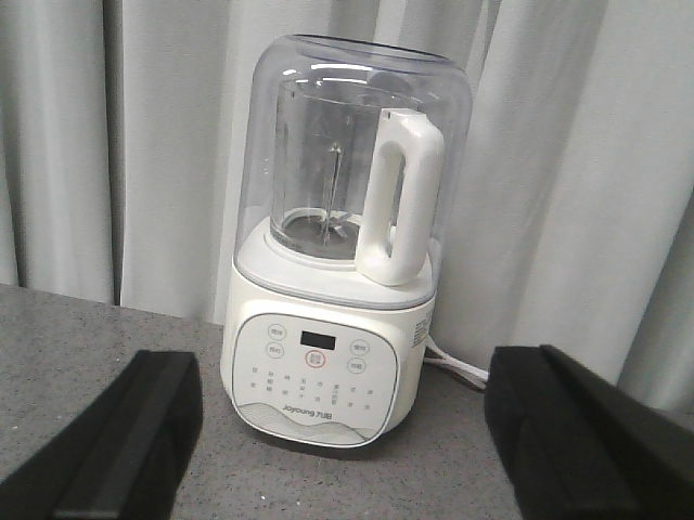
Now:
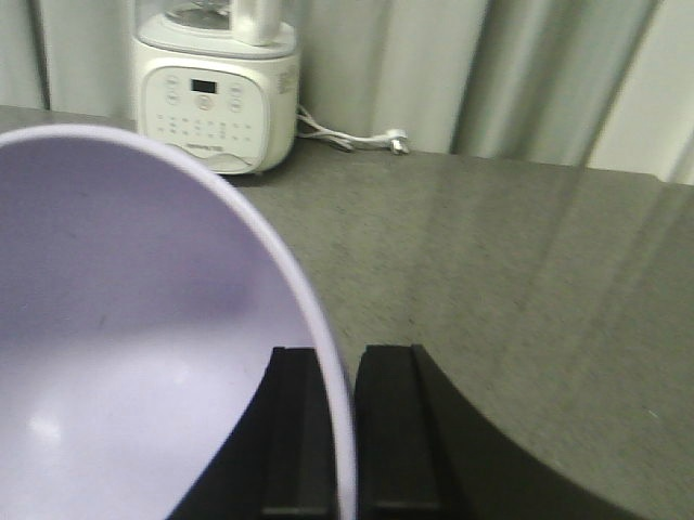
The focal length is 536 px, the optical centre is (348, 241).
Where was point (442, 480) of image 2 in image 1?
on the gripper
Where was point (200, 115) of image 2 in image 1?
[307, 373]
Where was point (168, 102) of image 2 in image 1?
[268, 354]
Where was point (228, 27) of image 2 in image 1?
[351, 255]
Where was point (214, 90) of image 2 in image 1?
[330, 345]
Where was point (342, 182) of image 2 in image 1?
[481, 453]
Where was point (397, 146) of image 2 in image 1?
hidden
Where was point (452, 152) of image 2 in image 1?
hidden
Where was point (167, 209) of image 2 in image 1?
out of view
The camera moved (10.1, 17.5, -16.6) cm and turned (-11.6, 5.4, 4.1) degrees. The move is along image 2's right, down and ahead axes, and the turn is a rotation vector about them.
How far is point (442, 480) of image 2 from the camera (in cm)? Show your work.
In image 1: it moves with the camera, so can't triangulate
Depth ≈ 7.4 cm
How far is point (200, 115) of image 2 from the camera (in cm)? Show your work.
In image 1: (307, 373)
Lens distortion: small
Without the rotation = (307, 373) rotated by (11.6, -5.4, -4.1) degrees = (263, 267)
Parallax in y = 267 - 115 = 152 px
Pixels from centre = 267 - 241 = 26 px
Depth = (focal length * move down - pixels from centre * move ahead) / parallax = (536 * 17.5 - 26 * (-16.6)) / 152 = (9380 - (-431.6)) / 152 = 9811.6 / 152 = 64.5 cm
